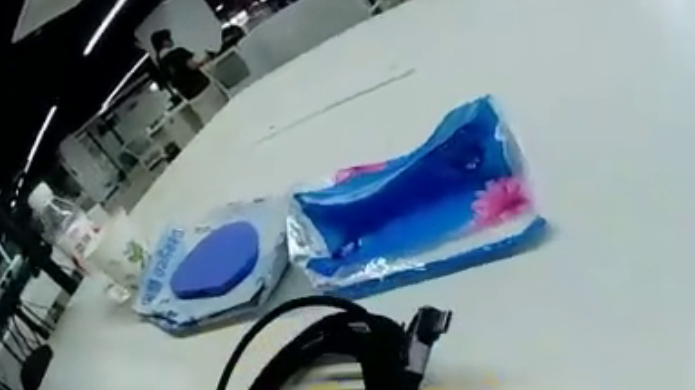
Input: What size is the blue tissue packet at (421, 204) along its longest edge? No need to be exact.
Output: About 13cm.
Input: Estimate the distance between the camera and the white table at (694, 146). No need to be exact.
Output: It's 15cm away.
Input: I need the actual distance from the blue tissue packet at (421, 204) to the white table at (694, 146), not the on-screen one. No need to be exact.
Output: My estimate is 16cm.
